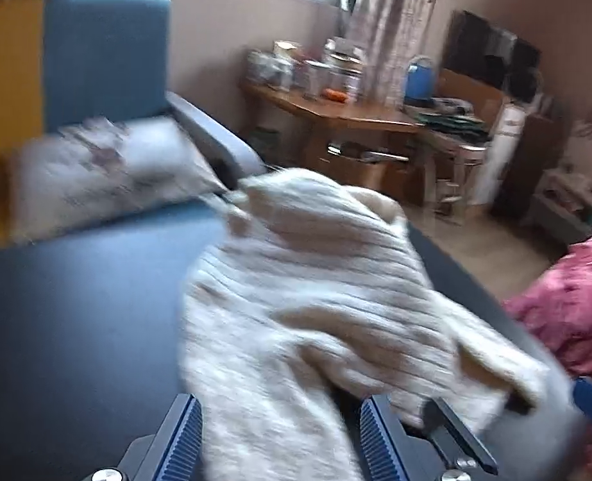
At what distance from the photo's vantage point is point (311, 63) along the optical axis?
1345 mm

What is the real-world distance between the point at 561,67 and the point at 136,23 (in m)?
2.70

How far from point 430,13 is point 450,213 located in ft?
3.56

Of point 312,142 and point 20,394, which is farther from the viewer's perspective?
point 312,142

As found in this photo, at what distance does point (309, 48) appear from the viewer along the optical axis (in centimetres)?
159.8

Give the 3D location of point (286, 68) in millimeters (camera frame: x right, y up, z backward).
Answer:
(-30, 637, -1354)

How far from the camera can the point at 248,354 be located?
0.34 m

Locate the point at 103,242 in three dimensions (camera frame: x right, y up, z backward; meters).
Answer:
(-0.235, 0.003, -0.442)

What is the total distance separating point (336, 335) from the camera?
1.198ft

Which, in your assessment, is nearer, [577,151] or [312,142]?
[312,142]

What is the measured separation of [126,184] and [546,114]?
8.970ft

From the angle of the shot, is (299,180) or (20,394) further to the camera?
(299,180)

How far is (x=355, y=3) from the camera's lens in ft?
4.98

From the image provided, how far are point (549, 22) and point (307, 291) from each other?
3022 mm

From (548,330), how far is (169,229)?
32.07 inches

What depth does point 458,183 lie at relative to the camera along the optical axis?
6.347ft

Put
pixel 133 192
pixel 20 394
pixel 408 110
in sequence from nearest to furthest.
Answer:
pixel 20 394, pixel 133 192, pixel 408 110

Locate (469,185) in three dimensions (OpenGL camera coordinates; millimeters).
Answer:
(966, 328, -2038)

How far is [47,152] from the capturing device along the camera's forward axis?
780 mm

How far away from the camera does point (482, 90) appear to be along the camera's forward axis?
1904 millimetres

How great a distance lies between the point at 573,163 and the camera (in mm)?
2187

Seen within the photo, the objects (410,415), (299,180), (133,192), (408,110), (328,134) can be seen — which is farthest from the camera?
(408,110)

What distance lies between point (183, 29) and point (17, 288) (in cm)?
123.9
